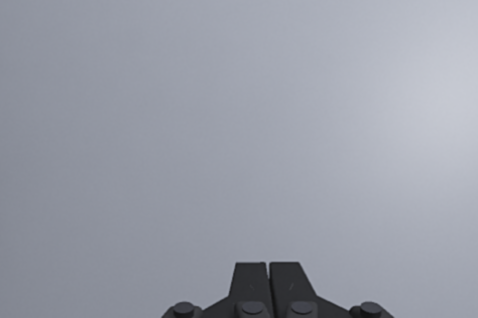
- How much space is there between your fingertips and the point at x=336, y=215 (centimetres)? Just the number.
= 3.9
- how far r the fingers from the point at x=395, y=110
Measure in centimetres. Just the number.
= 8.2
